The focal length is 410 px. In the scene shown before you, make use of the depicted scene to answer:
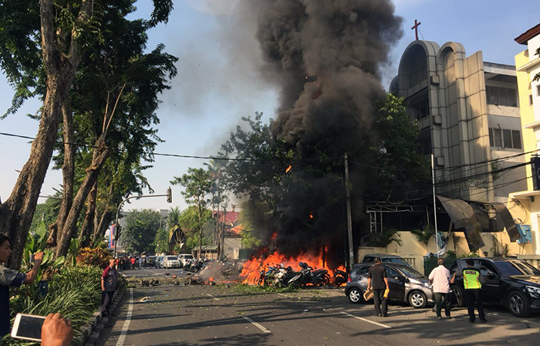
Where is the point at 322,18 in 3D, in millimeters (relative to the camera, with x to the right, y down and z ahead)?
(3734, -11091, 29531)

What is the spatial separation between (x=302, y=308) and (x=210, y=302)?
394 cm

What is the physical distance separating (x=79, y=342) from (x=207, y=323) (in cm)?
377

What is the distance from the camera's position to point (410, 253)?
26.0 metres

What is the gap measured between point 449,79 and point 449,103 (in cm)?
216

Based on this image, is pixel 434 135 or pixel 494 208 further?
pixel 434 135

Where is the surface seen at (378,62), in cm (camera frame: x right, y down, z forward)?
(767, -784, 2916)

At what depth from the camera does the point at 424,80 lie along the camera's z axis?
37.8 meters

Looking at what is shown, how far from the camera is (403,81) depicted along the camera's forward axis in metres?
40.6

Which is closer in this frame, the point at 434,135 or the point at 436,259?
the point at 436,259

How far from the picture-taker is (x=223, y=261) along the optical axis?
3347cm

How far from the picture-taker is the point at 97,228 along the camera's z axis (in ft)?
116

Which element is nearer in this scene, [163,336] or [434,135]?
[163,336]

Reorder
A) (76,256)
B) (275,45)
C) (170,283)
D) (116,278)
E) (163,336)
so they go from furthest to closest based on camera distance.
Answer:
(275,45) → (170,283) → (76,256) → (116,278) → (163,336)

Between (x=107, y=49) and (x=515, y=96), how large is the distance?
33402 mm

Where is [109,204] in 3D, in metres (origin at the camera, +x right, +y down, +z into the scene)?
(-13.22, 2.57, 33.84)

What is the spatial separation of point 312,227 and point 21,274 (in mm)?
22542

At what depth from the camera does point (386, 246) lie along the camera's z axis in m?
25.5

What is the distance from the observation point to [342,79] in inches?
1073

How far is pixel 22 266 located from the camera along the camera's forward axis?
1397 centimetres

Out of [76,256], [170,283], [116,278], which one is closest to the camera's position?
[116,278]

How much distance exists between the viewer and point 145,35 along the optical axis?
2025 centimetres

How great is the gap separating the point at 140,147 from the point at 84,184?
5.18 metres
